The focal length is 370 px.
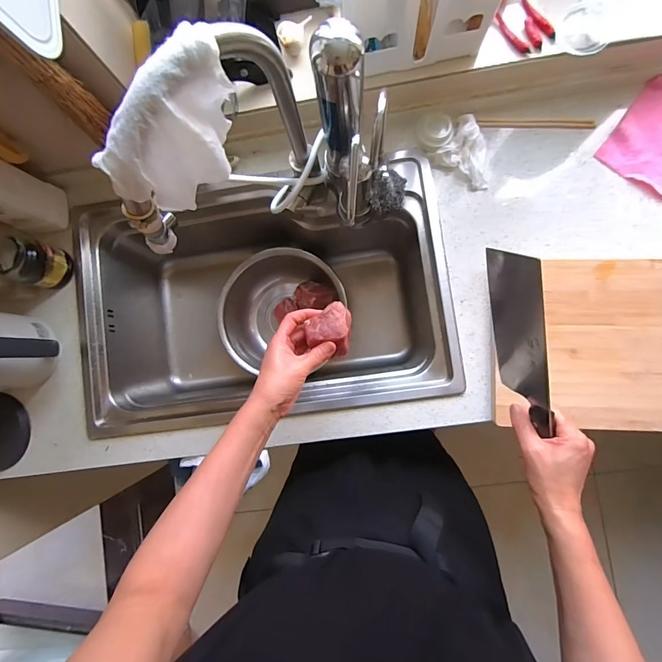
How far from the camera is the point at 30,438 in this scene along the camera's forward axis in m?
0.658

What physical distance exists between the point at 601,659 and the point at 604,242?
56.9 centimetres

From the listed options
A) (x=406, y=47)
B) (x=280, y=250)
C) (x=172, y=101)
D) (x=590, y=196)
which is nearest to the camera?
(x=172, y=101)

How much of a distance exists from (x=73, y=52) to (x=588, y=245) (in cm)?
78.7

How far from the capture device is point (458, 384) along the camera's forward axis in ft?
2.019

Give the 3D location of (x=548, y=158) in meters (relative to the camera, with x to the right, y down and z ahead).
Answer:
(0.373, -0.297, 0.630)

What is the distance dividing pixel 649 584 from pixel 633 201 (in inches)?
65.10

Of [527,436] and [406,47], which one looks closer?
[527,436]

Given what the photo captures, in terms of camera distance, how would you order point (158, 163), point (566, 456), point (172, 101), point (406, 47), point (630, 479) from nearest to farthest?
point (172, 101) < point (158, 163) < point (566, 456) < point (406, 47) < point (630, 479)

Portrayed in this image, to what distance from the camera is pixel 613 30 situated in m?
0.547

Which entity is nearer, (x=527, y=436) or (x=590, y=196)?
(x=527, y=436)

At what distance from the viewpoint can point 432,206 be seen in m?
0.638

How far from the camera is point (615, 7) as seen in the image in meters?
0.551

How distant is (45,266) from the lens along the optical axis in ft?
2.036

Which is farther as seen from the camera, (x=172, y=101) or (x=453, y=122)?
(x=453, y=122)

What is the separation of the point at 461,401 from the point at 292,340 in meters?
0.320

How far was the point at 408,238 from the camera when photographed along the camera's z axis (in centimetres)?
73.7

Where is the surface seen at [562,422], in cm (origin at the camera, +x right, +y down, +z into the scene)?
(25.5, 10.1, 40.5)

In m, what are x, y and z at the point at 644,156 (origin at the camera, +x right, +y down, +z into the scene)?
(0.524, -0.291, 0.613)

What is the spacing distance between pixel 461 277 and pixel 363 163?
0.273 metres

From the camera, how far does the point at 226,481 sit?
40.0cm

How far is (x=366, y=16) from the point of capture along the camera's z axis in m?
0.476

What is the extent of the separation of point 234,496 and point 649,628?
2.001 metres
